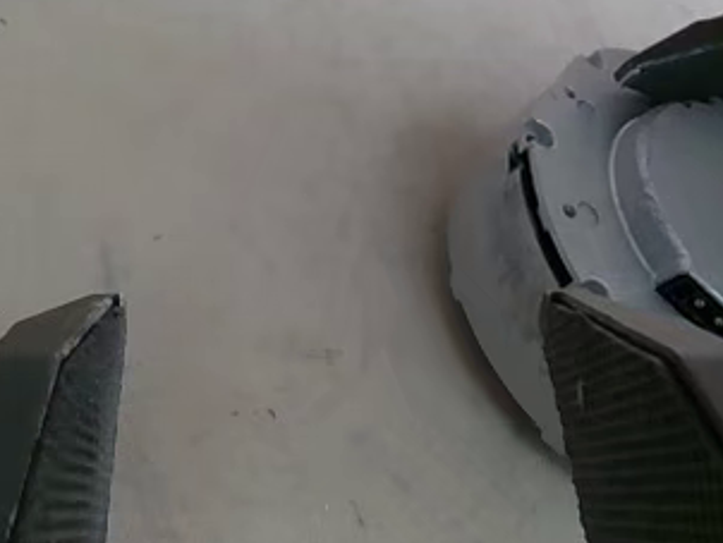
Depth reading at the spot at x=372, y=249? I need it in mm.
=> 188 mm or so.
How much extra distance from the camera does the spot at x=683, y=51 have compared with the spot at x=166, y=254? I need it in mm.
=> Looks like 38 mm.
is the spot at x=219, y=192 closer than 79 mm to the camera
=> No.
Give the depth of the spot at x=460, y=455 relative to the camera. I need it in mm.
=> Approximately 174 mm.
